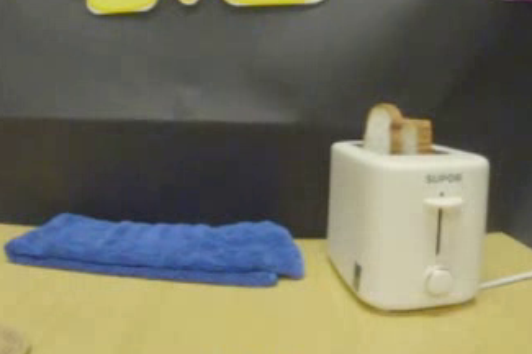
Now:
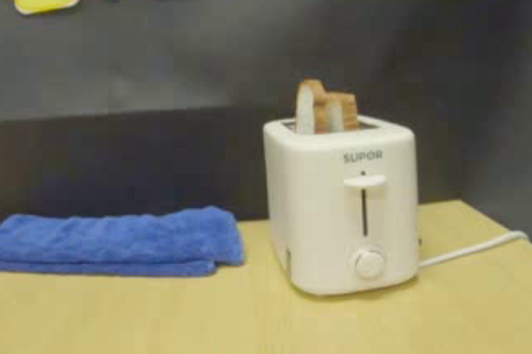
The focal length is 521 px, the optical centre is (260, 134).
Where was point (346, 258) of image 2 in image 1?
[417, 275]
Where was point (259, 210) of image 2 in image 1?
[317, 228]
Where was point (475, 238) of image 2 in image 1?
[523, 266]
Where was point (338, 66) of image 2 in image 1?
[405, 93]
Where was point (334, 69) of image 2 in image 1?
[402, 96]
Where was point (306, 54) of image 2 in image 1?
[377, 79]
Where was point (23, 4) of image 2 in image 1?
[95, 4]
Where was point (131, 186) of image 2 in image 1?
[188, 194]
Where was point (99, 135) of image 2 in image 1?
[161, 141]
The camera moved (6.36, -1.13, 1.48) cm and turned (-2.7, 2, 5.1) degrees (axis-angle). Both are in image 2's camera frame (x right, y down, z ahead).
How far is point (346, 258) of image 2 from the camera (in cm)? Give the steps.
Same point in image 1: (417, 275)
Lens distortion: too large to triangulate
Depth ≈ 45.7 cm
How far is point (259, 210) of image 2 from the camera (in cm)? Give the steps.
Same point in image 1: (317, 228)
Lens distortion: too large to triangulate
Depth ≈ 72.1 cm
